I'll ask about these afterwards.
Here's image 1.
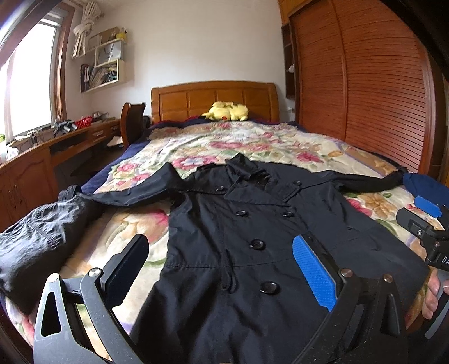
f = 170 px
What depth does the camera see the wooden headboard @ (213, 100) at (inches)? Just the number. 65.7
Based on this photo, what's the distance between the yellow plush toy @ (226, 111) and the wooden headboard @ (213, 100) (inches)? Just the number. 10.5
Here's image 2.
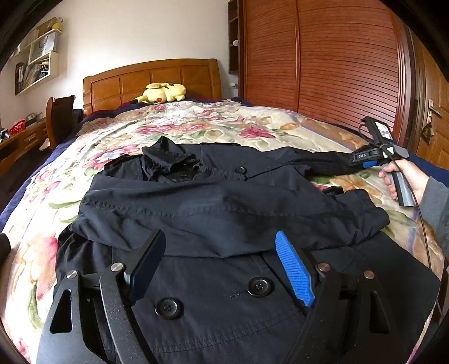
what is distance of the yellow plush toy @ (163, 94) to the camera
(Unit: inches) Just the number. 49.1
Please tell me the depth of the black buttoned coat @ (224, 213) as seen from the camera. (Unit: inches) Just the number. 8.7
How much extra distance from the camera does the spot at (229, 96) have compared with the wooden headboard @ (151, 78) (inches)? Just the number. 17.9
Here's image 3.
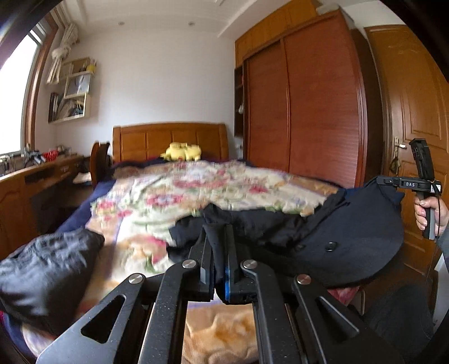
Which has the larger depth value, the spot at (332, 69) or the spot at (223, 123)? spot at (223, 123)
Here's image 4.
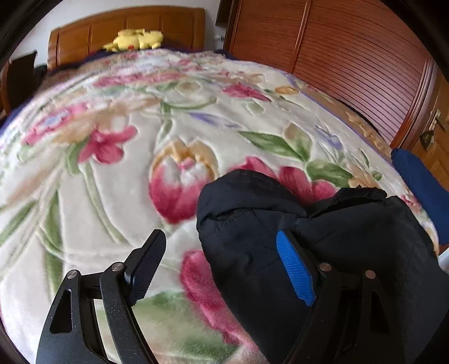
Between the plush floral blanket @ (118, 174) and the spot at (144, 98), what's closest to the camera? plush floral blanket @ (118, 174)
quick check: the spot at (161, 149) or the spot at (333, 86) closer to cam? spot at (161, 149)
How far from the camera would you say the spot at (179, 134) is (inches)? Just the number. 9.3
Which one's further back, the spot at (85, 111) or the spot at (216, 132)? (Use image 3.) spot at (216, 132)
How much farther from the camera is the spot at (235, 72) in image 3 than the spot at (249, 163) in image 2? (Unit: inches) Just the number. 66.5
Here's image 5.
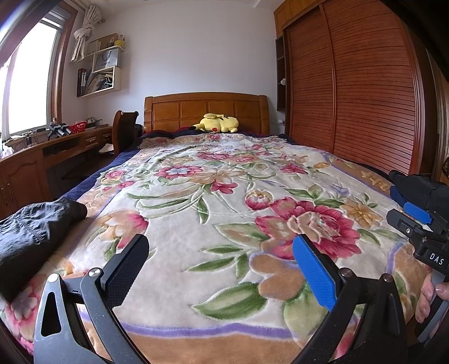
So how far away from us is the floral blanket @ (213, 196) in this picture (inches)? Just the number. 19.7
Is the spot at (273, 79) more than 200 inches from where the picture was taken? no
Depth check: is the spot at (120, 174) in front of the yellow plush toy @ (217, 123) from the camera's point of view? yes
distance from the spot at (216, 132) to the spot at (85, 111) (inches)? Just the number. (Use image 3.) 64.6
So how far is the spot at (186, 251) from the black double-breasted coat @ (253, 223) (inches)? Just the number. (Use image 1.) 5.4
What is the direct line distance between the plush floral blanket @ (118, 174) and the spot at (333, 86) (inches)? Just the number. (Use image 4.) 34.4
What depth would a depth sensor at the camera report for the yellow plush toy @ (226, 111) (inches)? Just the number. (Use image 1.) 60.8
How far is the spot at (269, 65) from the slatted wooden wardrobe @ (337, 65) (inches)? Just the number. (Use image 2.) 23.0
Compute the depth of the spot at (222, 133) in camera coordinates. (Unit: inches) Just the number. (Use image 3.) 84.3
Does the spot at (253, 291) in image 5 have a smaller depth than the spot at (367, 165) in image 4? yes
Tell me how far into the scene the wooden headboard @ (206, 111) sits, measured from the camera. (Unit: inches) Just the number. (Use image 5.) 68.3
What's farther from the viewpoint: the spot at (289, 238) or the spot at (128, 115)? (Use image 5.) spot at (128, 115)
